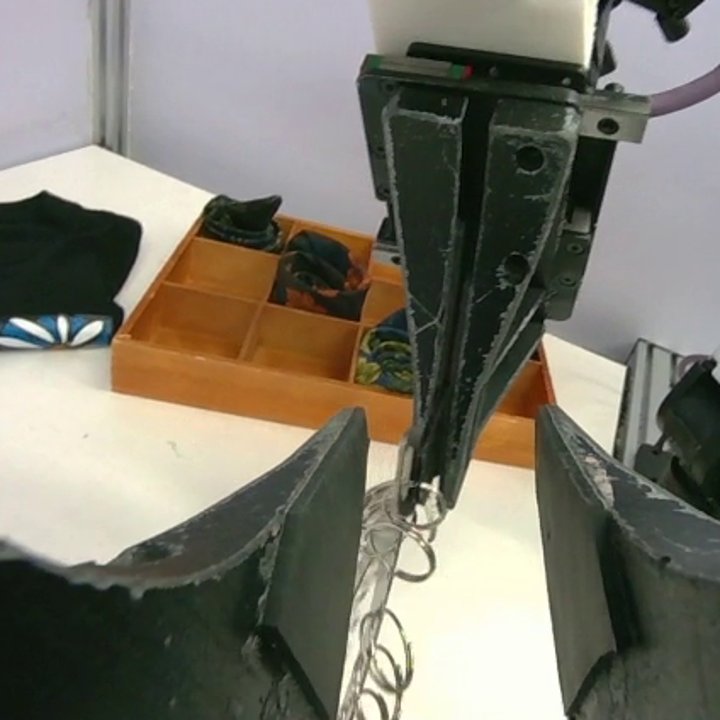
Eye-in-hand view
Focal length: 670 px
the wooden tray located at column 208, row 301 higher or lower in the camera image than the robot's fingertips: higher
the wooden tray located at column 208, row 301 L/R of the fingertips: left
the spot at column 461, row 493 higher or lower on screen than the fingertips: lower
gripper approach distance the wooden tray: 0.290 m
